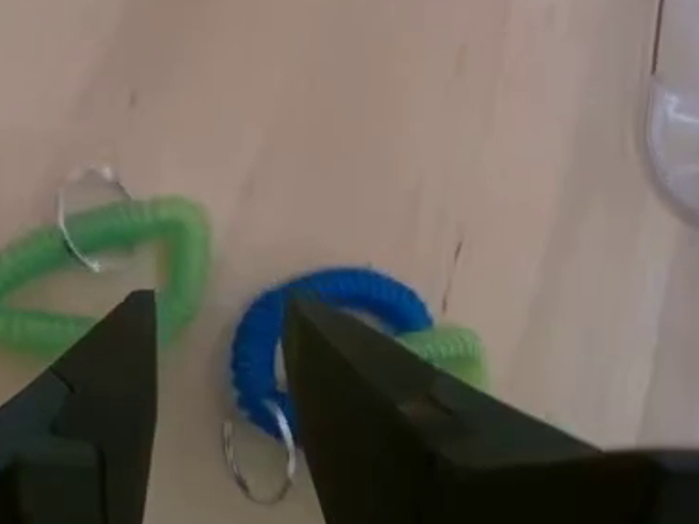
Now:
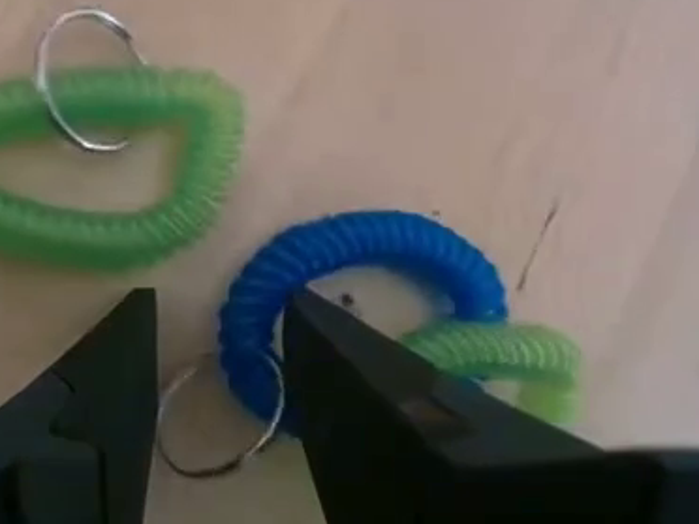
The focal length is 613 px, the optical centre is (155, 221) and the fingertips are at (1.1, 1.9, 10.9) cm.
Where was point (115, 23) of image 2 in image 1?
[109, 175]
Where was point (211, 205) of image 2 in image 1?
[199, 291]
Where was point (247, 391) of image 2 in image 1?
[262, 420]
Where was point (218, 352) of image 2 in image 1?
[235, 397]
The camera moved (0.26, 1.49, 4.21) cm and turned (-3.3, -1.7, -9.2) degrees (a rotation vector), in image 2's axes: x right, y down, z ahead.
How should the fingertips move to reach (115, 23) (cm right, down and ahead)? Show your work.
Match in image 1: (109, 175)
Lens distortion: small
Corrected for the turn = (109, 175) rotated by (3.3, 1.7, 9.2) degrees = (138, 134)
Disparity in y = 134 - 23 = 111 px
Pixels from centre = 134 - 221 = -87 px
Depth = (focal length × move down - pixels from centre × move ahead) / disparity = (613 × 1.49 - (-87) × 4.21) / 111 = (913.37 - (-366.27)) / 111 = 1279.64 / 111 = 11.5 cm
Right of the camera = (x - centre x) × depth / focal length = (115 - 155) × 11.5 / 613 = -0.8 cm
Down from the camera = (y - centre y) × depth / focal length = (23 - 221) × 11.5 / 613 = -3.7 cm
From the fingertips = (right, down, depth) - fingertips = (-0.8, -3.7, 11.5) - (1.1, 1.9, 10.9) = (-1.9, -5.6, 0.6) cm
Would closing now pinch that exact spot? no
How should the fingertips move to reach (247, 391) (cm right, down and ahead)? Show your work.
Match in image 1: (262, 420)
Lens distortion: small
Corrected for the turn = (262, 420) rotated by (3.3, 1.7, 9.2) degrees = (249, 398)
Disparity in y = 398 - 391 = 7 px, too small to triangulate
Estimated depth ≈ 10.8 cm
Right of the camera = (x - centre x) × depth / focal length = (247 - 155) × 10.8 / 613 = 1.6 cm
Down from the camera = (y - centre y) × depth / focal length = (391 - 221) × 10.8 / 613 = 3.0 cm
From the fingertips = (right, down, depth) - fingertips = (1.6, 3.0, 10.8) - (1.1, 1.9, 10.9) = (0.5, 1.1, -0.1) cm
Would closing now pinch that exact spot? maybe
